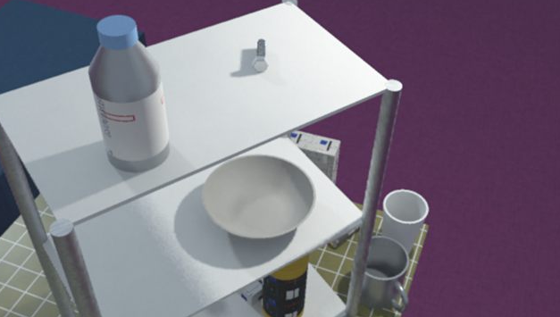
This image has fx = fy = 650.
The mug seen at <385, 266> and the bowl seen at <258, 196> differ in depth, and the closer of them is the bowl.
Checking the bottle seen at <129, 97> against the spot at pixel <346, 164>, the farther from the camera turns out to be the spot at pixel <346, 164>.
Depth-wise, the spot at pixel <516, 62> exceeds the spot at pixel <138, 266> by 194.6 cm.
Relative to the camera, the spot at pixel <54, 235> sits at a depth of 55.0 cm.
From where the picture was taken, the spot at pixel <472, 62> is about 273.9 cm away.
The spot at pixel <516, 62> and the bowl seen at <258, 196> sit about 218.2 cm from each other.
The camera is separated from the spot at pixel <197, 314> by 101.3 cm.
